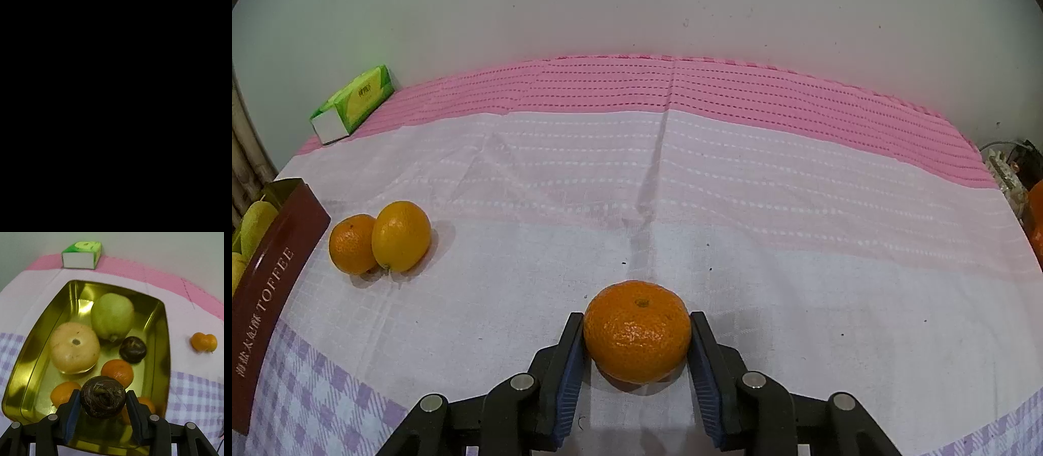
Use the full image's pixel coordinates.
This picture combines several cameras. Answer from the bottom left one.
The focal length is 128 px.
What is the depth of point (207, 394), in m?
0.175
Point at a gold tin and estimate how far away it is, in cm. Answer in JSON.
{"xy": [27, 377], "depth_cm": 15.4}
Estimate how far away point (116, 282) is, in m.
0.278
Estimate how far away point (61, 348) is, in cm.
13.3
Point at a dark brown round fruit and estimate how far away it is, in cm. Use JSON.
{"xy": [103, 399], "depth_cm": 10.1}
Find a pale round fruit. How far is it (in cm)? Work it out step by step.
Pixel: (74, 348)
Edges: (49, 349), (100, 347)
Span in pixels = sqrt((100 - 49)^2 + (349 - 347)^2) = 51 px
Real span: about 6.0 cm
Depth = focal length * real span / span in pixels = 128 * 6.0 / 51 = 15.1 cm
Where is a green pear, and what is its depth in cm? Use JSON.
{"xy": [113, 315], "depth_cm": 15.6}
